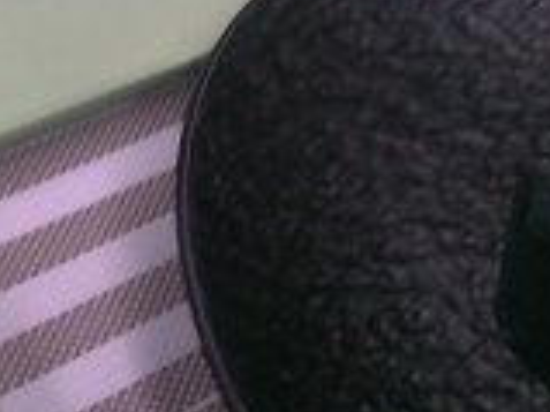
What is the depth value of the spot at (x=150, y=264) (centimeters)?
about 19.3 centimeters

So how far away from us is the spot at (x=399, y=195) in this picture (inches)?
about 8.4 inches

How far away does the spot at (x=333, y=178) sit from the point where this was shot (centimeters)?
about 20.6 centimeters

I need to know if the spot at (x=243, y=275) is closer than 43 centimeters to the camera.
yep

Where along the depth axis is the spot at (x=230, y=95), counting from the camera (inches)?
about 7.7 inches

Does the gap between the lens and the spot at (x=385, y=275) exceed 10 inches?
nope

